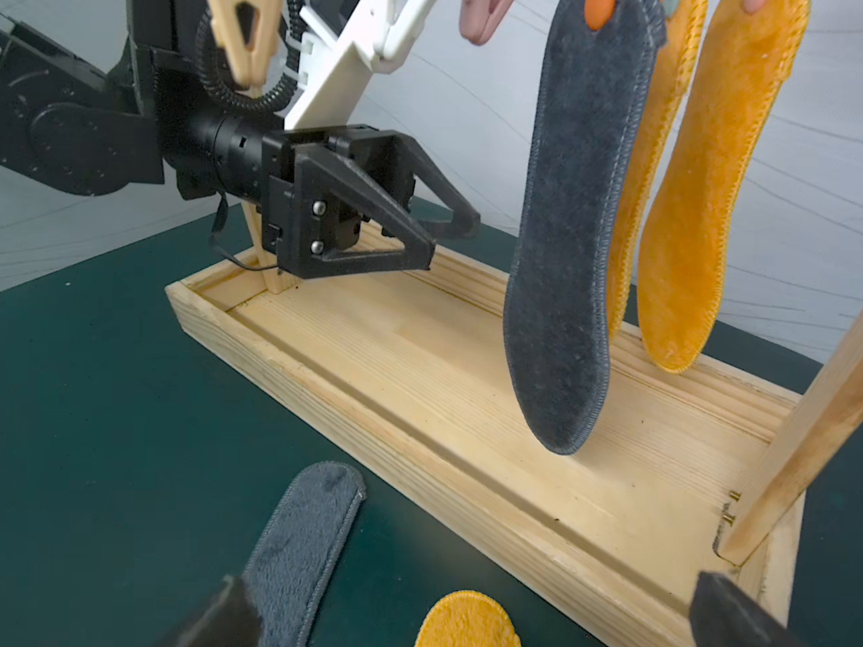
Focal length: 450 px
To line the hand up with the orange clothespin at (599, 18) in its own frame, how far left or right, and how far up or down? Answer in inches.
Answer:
The gripper should go 1.8 in to the right and 4.5 in up.
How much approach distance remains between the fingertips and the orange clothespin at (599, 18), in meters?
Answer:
I'd say 0.135 m.
